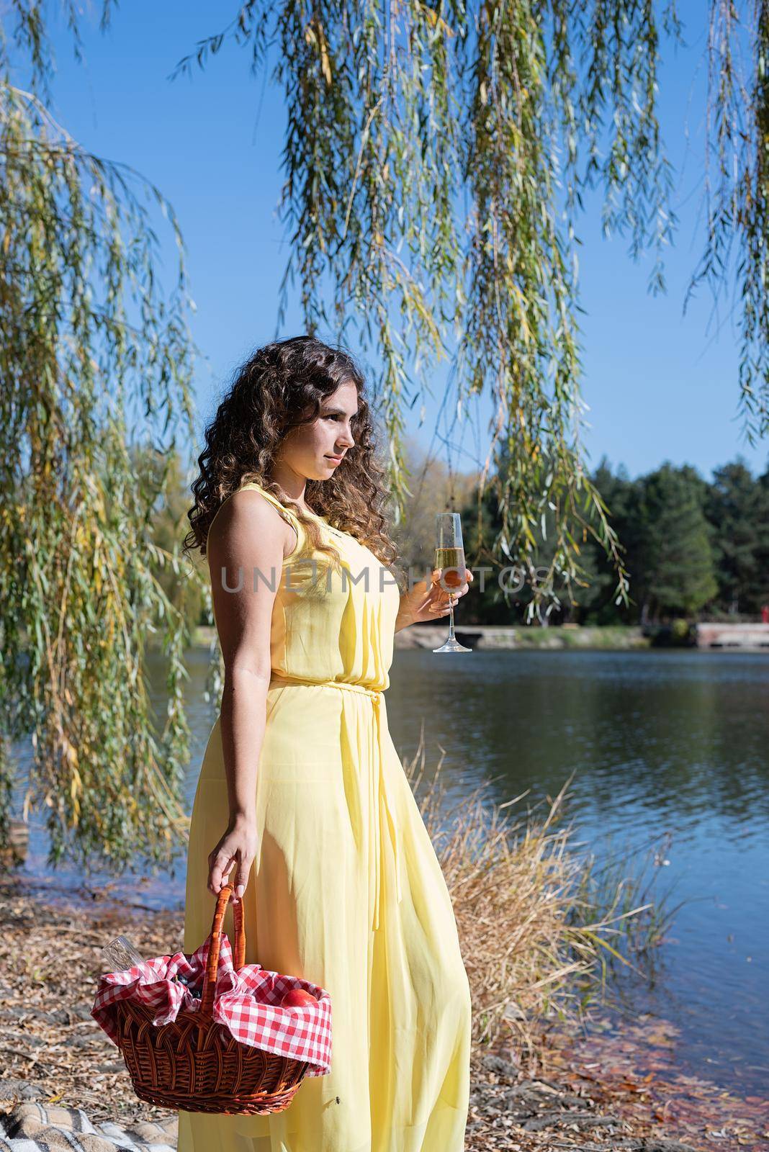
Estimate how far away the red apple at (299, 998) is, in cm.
182.1
